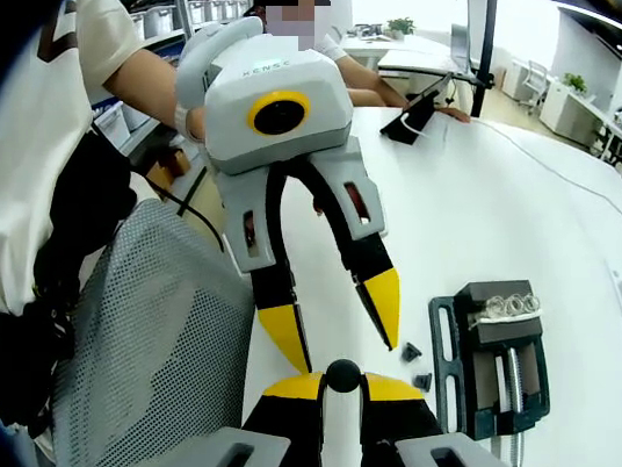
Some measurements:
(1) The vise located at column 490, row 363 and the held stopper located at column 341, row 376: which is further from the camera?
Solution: the vise
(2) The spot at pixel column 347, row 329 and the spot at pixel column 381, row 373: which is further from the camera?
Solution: the spot at pixel column 347, row 329
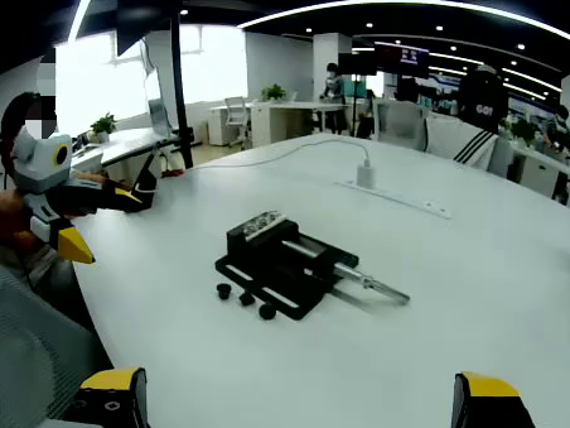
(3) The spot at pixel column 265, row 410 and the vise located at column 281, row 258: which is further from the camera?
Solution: the vise located at column 281, row 258
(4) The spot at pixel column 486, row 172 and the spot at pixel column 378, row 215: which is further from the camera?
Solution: the spot at pixel column 486, row 172
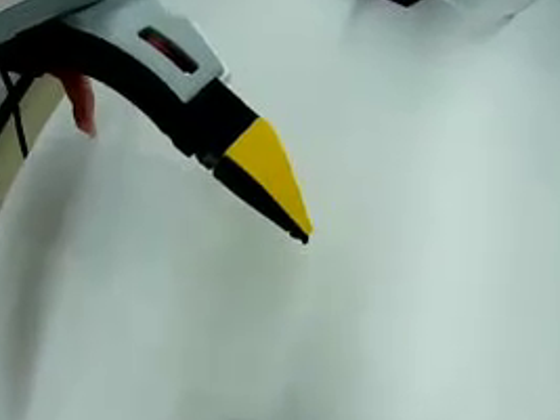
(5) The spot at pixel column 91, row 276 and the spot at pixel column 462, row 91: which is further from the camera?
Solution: the spot at pixel column 462, row 91
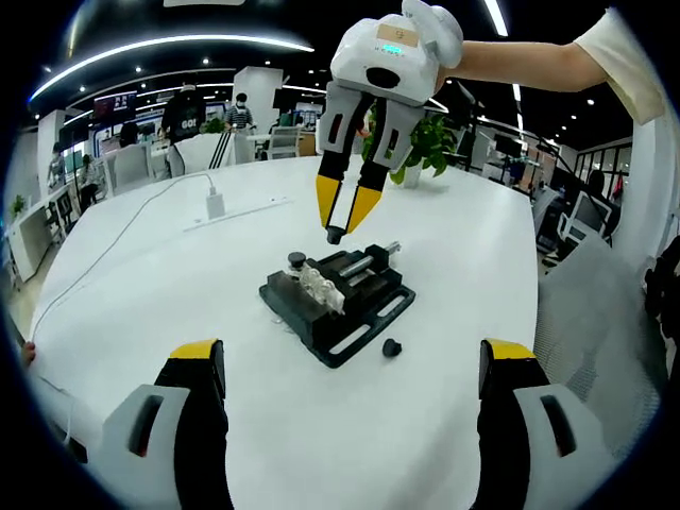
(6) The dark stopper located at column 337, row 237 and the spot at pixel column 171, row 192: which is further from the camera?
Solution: the spot at pixel column 171, row 192
